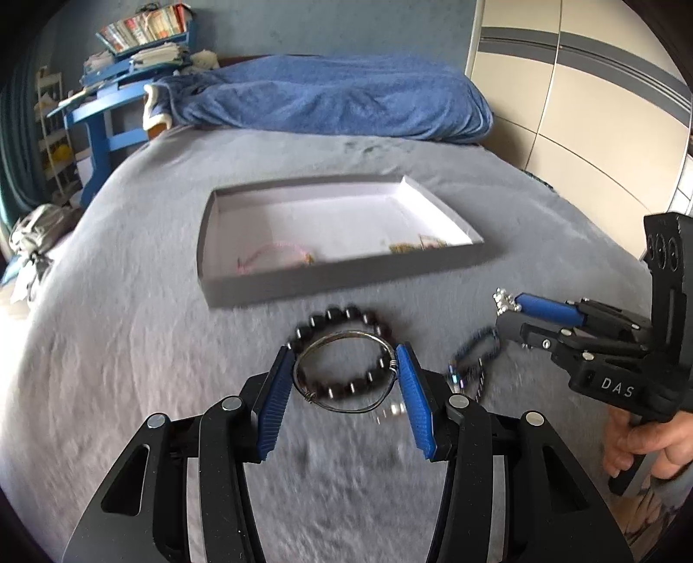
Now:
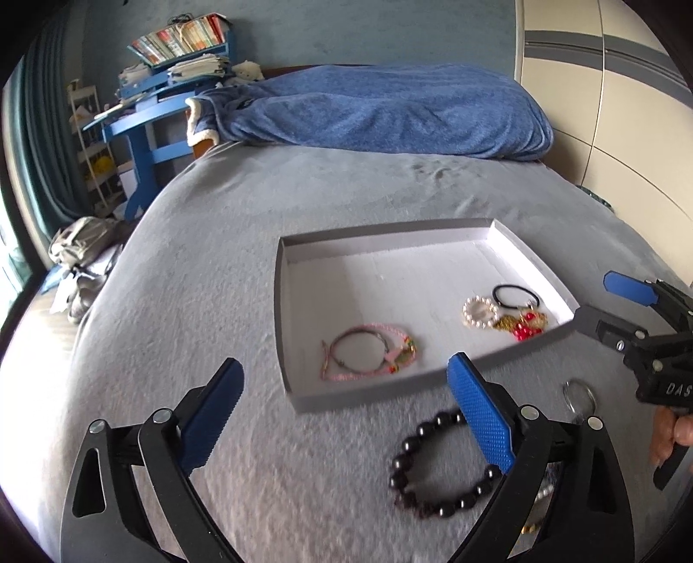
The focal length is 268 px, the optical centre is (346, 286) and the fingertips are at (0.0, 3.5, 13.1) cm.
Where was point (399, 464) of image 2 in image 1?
[291, 347]
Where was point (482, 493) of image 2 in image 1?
[374, 382]
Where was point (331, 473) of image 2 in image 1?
[233, 356]
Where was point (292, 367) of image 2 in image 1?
[209, 270]
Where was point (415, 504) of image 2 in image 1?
[303, 381]
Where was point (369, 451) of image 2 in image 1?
[266, 338]
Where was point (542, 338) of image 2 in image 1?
[436, 252]
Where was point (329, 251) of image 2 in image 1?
[253, 201]
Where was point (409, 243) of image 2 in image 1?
[323, 195]
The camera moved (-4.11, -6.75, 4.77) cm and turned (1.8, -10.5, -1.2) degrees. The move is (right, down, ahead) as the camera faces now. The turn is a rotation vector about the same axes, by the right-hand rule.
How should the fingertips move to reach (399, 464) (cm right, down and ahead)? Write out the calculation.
In image 1: (291, 347)
Lens distortion: too large to triangulate
Depth by eye ≈ 14.3 cm
Right of the camera ≈ 3.4 cm
Down from the camera ≈ 11.5 cm
From the fingertips = (right, down, depth) - fingertips = (3.4, 11.5, 14.3) - (0.0, 3.5, 13.1) = (3.4, 8.0, 1.2) cm
Between the fingers? no
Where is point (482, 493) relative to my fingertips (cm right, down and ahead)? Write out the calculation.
In image 1: (374, 382)
Lens distortion: too large to triangulate
Depth by eye ≈ 11.8 cm
Right of the camera ≈ 8.9 cm
Down from the camera ≈ 13.6 cm
From the fingertips = (right, down, depth) - fingertips = (8.9, 13.6, 11.8) - (0.0, 3.5, 13.1) = (8.9, 10.1, -1.3) cm
Between the fingers? no
